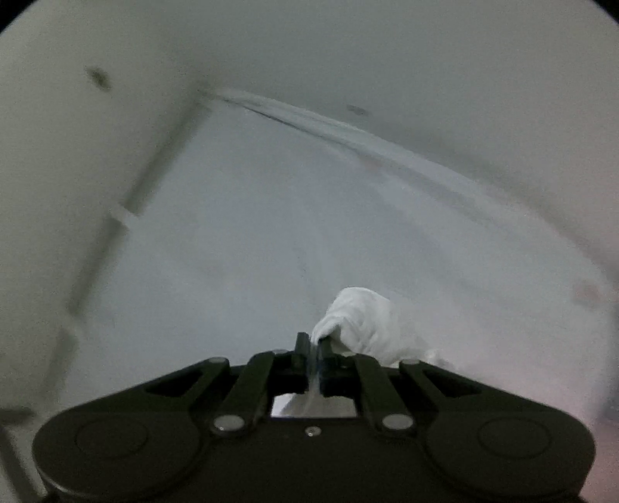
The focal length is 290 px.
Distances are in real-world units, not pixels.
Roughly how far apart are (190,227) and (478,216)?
2.549 feet

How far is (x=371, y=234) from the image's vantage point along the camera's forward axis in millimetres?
657

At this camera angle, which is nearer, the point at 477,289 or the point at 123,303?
the point at 477,289

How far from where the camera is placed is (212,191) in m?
0.808

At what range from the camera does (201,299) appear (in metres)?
0.738

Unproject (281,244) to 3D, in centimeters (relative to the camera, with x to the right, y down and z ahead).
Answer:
(-8.4, -7.1, 71.3)

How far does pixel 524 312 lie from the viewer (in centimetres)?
50.4

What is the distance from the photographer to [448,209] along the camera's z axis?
23.90 inches

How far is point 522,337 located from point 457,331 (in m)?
0.158

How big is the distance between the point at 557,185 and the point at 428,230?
315 mm

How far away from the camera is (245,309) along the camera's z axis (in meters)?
0.702

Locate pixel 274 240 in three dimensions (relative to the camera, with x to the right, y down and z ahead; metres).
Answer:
(-0.102, -0.081, 0.721)

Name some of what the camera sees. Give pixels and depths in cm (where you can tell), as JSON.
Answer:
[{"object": "sheet", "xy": [290, 240], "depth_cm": 70.9}, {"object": "white garment", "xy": [364, 321]}]

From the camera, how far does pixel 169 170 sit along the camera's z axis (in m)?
0.880

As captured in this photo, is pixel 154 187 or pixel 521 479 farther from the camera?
pixel 154 187

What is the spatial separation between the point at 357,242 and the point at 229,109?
0.667m

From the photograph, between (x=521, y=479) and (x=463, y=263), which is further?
(x=463, y=263)

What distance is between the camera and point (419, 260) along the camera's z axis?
2.023ft
